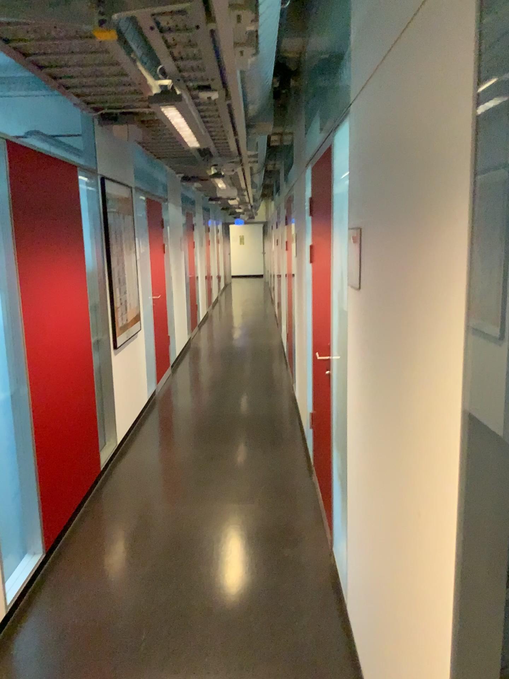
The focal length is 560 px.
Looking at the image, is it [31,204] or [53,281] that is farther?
[53,281]

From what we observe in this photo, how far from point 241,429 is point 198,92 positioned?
308 cm

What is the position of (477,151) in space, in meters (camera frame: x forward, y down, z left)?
(0.92, -0.29, -0.36)

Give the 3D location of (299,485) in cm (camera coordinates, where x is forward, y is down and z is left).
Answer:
(382, 104, -31)

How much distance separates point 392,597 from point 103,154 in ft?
12.2

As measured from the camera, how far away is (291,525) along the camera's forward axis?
10.8ft

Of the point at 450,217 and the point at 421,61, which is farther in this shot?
the point at 421,61

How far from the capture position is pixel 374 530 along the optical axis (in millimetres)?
1774

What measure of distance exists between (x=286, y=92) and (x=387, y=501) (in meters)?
3.34

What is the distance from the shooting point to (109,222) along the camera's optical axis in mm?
4301

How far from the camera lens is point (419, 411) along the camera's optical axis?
4.04 feet

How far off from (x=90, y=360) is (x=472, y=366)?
304cm

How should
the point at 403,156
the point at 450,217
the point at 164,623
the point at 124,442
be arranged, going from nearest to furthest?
1. the point at 450,217
2. the point at 403,156
3. the point at 164,623
4. the point at 124,442

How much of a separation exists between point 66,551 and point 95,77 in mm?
2391

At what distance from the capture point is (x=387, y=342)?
156 centimetres

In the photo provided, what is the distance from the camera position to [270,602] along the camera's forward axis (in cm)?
261

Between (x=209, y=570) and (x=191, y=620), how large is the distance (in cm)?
38

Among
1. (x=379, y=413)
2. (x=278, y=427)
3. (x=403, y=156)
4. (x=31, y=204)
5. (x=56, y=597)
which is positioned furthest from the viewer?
(x=278, y=427)

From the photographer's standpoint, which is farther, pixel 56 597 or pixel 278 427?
pixel 278 427

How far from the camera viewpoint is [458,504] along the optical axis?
1009mm

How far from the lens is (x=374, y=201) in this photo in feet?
5.45

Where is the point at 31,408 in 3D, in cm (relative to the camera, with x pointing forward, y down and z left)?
(285, 39, 112)

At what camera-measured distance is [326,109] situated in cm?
342
